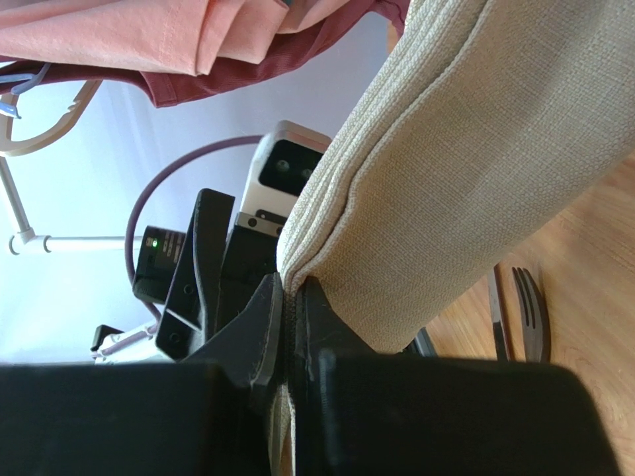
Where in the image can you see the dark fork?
(532, 309)

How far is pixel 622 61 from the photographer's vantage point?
11.8cm

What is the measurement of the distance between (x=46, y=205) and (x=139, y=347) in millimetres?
396

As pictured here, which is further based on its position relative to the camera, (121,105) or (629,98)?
(121,105)

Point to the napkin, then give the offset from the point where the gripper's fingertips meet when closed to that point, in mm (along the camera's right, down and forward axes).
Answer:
(486, 149), offset (60, -42, -21)

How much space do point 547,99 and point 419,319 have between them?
0.078 metres

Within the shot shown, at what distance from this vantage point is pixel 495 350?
316 millimetres

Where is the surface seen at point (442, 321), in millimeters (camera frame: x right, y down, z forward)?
(127, 85, 444)

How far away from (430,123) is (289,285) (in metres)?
0.063

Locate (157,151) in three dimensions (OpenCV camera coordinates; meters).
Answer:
(-0.269, -0.145, 0.696)

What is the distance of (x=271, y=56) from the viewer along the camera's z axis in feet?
1.205

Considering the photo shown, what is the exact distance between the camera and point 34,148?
0.344m

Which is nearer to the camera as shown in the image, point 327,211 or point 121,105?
point 327,211

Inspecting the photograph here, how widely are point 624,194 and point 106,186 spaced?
0.726 meters

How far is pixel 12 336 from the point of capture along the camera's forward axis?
0.849 meters

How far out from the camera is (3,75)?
1.229 feet

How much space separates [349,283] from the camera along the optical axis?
13.9 cm

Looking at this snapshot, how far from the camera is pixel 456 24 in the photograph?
114 mm

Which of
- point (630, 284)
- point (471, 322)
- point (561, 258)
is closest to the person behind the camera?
point (630, 284)
